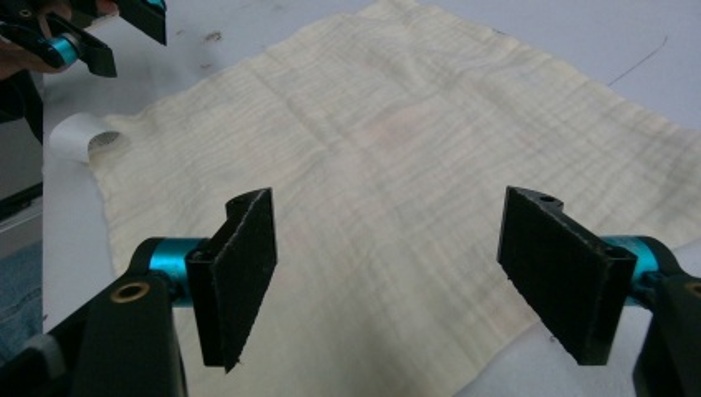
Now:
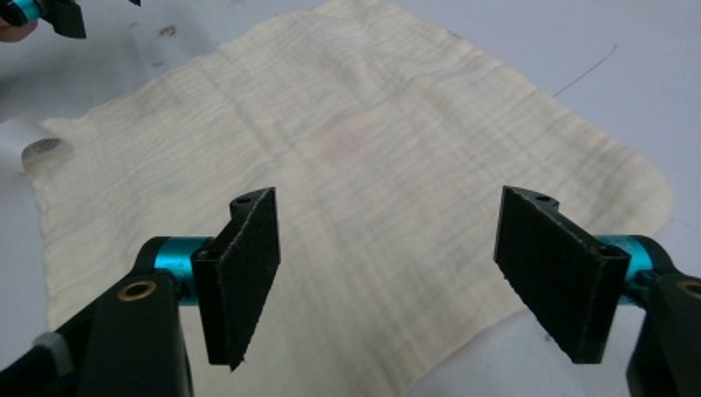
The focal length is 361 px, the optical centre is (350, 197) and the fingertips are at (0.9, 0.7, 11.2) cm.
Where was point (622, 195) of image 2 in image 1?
[694, 174]
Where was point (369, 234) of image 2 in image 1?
[431, 216]
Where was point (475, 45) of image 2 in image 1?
[521, 41]
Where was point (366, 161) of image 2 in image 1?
[421, 148]
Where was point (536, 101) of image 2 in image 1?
[590, 91]
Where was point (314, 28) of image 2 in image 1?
[359, 29]
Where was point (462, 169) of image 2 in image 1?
[520, 155]
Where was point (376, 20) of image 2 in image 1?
[419, 21]
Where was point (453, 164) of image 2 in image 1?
[511, 150]
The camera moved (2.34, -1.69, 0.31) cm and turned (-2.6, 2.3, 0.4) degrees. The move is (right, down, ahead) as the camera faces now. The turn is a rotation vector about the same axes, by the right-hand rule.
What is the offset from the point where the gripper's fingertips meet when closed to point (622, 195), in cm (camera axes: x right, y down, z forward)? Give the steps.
Same point in image 1: (694, 174)
Lens distortion: small
Without the rotation = (694, 174) rotated by (2.6, -2.3, -0.4) degrees = (668, 156)
Disparity in x = 668 - 622 = 46 px
Pixels from centre = 668 - 350 = 318 px
Depth = (focal length * move right - pixels from centre * move ahead) / disparity = (361 * 2.34 - 318 * 0.31) / 46 = (844.74 - 98.58) / 46 = 746.16 / 46 = 16.2 cm
Right of the camera ~ 12.4 cm
Down from the camera ~ -0.1 cm
From the fingertips = (right, down, depth) - fingertips = (12.4, -0.1, 16.2) - (0.9, 0.7, 11.2) = (11.5, -0.8, 5.0) cm
Between the fingers? no
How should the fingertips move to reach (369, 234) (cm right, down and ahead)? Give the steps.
Same point in image 1: (431, 216)
Lens distortion: small
Without the rotation = (431, 216) rotated by (2.6, -2.3, -0.4) degrees = (416, 199)
Disparity in x = 416 - 369 = 47 px
Pixels from centre = 416 - 350 = 66 px
Depth = (focal length * move right - pixels from centre * move ahead) / disparity = (361 * 2.34 - 66 * 0.31) / 47 = (844.74 - 20.46) / 47 = 824.28 / 47 = 17.5 cm
Right of the camera = (x - centre x) * depth / focal length = (369 - 350) * 17.5 / 361 = 0.9 cm
Down from the camera = (y - centre y) * depth / focal length = (234 - 197) * 17.5 / 361 = 1.8 cm
From the fingertips = (right, down, depth) - fingertips = (0.9, 1.8, 17.5) - (0.9, 0.7, 11.2) = (0.0, 1.1, 6.3) cm
Between the fingers? no
